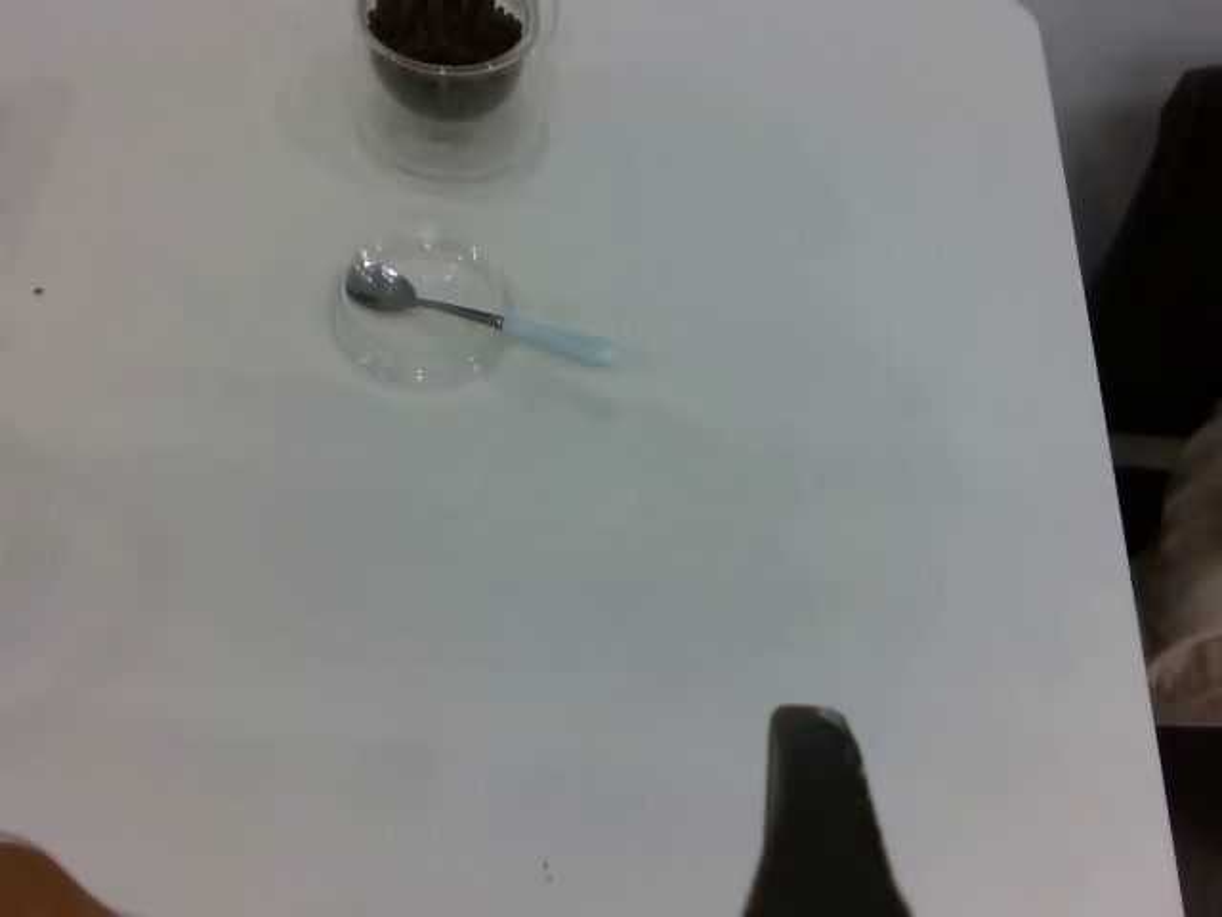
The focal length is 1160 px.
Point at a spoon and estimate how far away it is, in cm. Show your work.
Pixel: (375, 285)
Edge pixels: (345, 276), (607, 366)
Apparent span = sqrt((607 - 345)^2 + (366 - 276)^2) = 277 px
True span ≈ 13.2 cm
Depth = focal length * true span / apparent span = 1160 * 13.2 / 277 = 55.3 cm
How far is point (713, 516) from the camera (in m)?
0.520
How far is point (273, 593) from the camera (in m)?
0.479
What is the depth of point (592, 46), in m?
0.656
